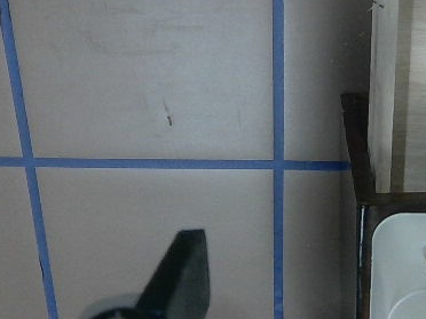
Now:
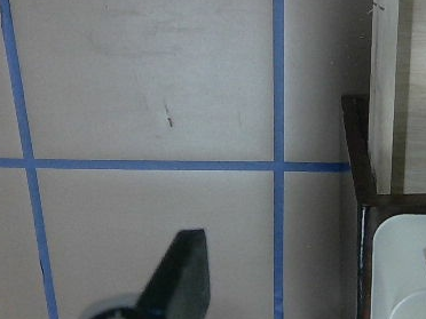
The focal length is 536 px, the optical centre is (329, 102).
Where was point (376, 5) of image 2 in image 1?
[375, 3]
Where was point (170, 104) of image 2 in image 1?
[169, 103]
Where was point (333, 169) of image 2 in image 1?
[333, 168]
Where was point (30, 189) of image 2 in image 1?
[29, 188]
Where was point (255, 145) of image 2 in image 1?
[255, 144]
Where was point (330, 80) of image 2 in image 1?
[330, 79]
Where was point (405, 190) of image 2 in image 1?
[405, 188]
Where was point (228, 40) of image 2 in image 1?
[227, 39]
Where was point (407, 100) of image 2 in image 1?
[406, 98]
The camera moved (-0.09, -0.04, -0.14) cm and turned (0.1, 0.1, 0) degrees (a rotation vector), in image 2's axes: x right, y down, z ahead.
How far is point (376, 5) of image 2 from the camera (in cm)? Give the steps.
In image 1: (375, 3)
Lens distortion: small
With the camera's turn undone = (375, 3) rotated by (-0.1, -0.1, 0) degrees = (374, 4)
Shift in x = 374 - 376 = -2 px, too small to triangulate
Estimated depth: about 33.6 cm
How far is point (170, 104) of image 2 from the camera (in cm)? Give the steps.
In image 1: (169, 103)
Lens distortion: small
With the camera's turn undone = (169, 103) rotated by (-0.1, -0.1, 0) degrees = (168, 104)
Shift in x = 168 - 170 = -2 px, too small to triangulate
Estimated depth: about 49.7 cm
